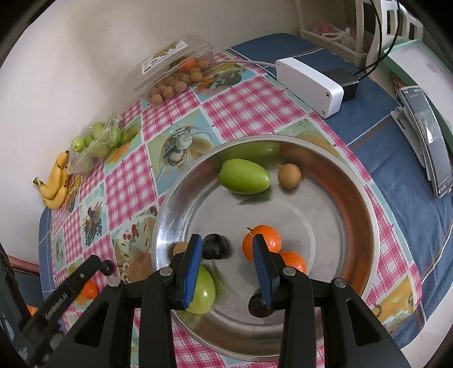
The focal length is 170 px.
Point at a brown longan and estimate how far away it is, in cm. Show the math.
Pixel: (289, 175)
Edges: (289, 163), (289, 189)
Size in the image = 189 - 163 = 26 px
Actual size ≈ 2.6 cm
Depth = focal length × actual size / size in the image = 170 × 2.6 / 26 = 17.0 cm
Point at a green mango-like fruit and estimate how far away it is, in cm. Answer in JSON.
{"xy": [244, 176], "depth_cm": 17.0}
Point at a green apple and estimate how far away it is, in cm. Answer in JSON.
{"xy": [202, 291], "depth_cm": 14.5}
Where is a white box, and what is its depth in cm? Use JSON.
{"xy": [309, 85], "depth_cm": 17.8}
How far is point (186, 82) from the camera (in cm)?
29.7
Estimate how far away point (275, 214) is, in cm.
17.9
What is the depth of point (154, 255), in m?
0.171
